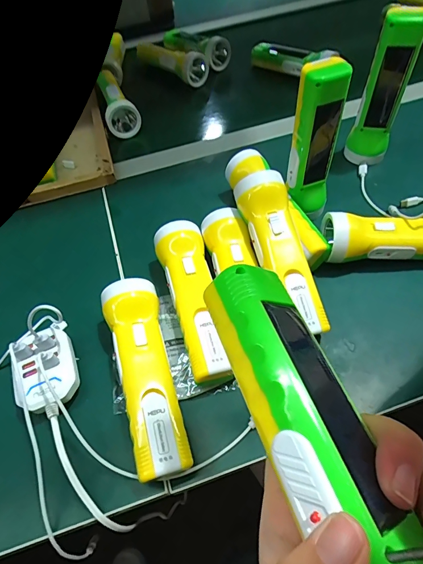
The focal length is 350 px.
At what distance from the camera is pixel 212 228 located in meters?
0.381

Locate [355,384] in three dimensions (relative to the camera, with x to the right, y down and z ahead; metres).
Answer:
(0.129, 0.092, 0.317)

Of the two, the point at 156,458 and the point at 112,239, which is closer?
the point at 156,458

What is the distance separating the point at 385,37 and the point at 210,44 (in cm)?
38.7

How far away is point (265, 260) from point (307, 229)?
0.062 m

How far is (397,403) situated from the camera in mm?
305

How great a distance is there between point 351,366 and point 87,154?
0.466 meters

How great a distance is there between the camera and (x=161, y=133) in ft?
2.422

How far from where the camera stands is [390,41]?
0.370 meters

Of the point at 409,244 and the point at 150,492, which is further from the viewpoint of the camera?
the point at 409,244

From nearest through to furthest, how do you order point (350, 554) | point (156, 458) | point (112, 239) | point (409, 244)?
1. point (350, 554)
2. point (156, 458)
3. point (409, 244)
4. point (112, 239)

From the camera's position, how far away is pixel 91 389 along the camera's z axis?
0.332 metres

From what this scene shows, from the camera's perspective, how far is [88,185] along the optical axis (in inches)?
19.15

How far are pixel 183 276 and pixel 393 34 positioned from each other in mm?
331

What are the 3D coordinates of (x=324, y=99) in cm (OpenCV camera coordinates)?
(10.0, -16.1, 31.2)

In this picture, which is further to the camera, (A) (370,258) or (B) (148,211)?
(B) (148,211)

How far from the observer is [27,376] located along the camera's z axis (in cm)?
31.1

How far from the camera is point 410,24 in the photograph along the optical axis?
0.348 m

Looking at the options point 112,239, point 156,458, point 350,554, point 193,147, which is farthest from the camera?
point 193,147

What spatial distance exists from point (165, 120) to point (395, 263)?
0.543 m

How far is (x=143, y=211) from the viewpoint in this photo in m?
0.469

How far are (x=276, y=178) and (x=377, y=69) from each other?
187 millimetres

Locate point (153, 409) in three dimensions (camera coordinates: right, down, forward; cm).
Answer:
(-4.6, 10.0, 27.9)
